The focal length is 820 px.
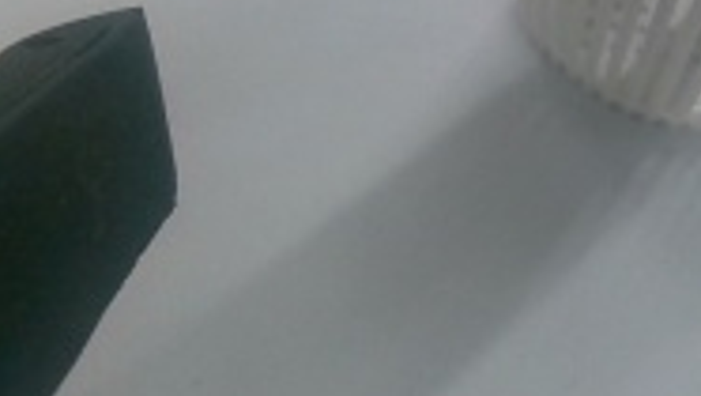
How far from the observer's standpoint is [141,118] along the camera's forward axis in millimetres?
86

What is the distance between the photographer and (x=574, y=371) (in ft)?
0.652

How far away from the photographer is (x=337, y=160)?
0.753ft

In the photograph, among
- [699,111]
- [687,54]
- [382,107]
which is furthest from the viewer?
[382,107]

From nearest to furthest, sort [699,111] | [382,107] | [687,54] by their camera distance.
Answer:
[687,54]
[699,111]
[382,107]

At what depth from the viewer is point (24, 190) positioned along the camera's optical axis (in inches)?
2.82

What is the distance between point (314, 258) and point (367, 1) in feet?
0.277

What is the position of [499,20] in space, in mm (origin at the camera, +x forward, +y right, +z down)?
(246, 46, -54)

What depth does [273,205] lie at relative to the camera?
225 mm

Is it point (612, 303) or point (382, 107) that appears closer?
point (612, 303)

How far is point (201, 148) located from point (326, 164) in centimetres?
3.4

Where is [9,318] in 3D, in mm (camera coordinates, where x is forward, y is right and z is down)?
(72, -26, 9)

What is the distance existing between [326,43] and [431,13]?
3.3 cm

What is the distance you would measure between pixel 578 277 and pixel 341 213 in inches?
2.54

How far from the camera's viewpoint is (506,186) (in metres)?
0.221

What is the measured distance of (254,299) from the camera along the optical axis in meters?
0.215

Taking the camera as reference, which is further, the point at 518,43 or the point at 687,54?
the point at 518,43

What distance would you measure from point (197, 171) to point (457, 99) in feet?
0.240

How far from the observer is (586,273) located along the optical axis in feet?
0.685

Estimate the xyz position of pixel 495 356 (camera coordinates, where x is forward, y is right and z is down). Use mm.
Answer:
(202, 36, 39)

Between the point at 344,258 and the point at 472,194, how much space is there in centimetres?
3.8

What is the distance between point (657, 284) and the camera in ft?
0.674

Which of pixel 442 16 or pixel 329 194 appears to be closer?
pixel 329 194
